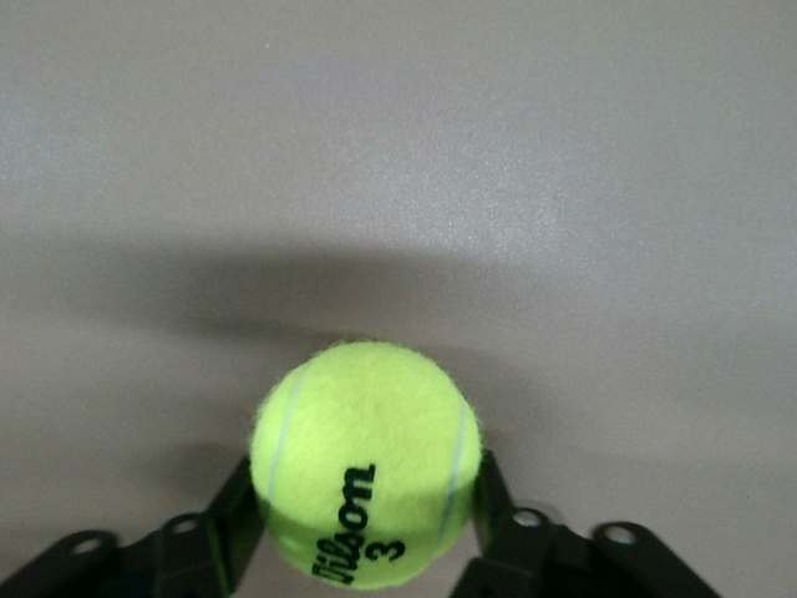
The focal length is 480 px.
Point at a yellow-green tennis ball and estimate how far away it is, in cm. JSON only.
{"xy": [366, 447], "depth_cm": 12.1}
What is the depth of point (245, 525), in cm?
13.3
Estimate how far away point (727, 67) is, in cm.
15.2
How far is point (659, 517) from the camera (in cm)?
16.8
